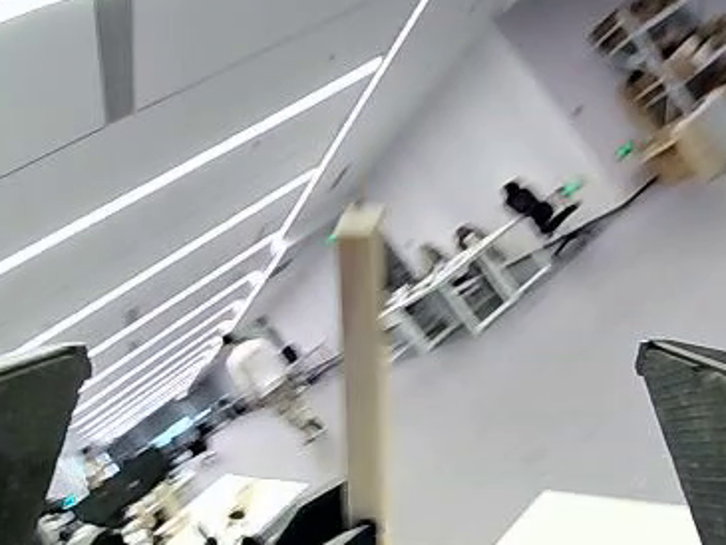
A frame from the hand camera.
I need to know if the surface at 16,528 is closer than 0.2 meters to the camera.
yep
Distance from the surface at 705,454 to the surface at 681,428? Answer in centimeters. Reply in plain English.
The direct distance between the surface at 681,428 and the surface at 705,454 works out to 0.7 centimeters.
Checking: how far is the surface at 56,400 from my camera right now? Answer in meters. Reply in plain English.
The surface at 56,400 lies at roughly 0.084 meters from the camera.
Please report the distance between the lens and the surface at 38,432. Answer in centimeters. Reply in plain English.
The surface at 38,432 sits 7.8 centimeters from the camera.
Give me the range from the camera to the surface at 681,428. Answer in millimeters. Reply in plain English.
Relative to the camera, the surface at 681,428 sits at a depth of 86 millimeters.
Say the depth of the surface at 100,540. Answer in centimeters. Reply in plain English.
The surface at 100,540 lies at roughly 23.0 centimeters from the camera.
